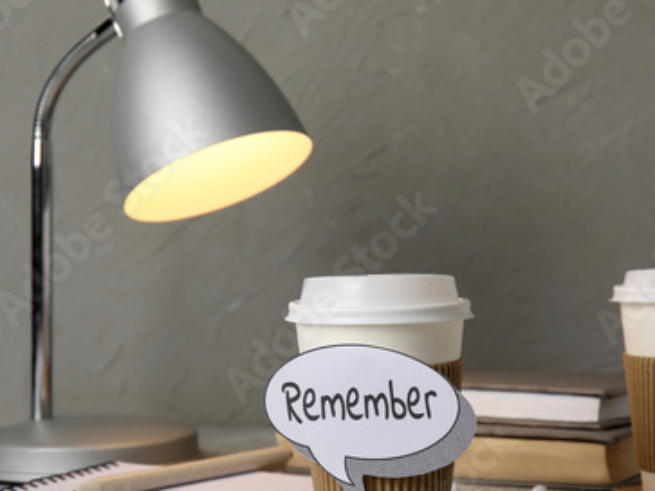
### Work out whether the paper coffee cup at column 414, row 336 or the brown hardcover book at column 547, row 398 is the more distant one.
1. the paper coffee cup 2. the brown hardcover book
2

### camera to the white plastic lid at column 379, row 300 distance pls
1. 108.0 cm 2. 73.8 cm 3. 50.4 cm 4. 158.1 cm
2

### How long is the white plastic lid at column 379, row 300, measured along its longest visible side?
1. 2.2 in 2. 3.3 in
2

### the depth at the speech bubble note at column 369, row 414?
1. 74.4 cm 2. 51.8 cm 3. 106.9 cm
1

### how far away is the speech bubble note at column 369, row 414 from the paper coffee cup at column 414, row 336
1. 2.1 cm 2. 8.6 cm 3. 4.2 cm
3

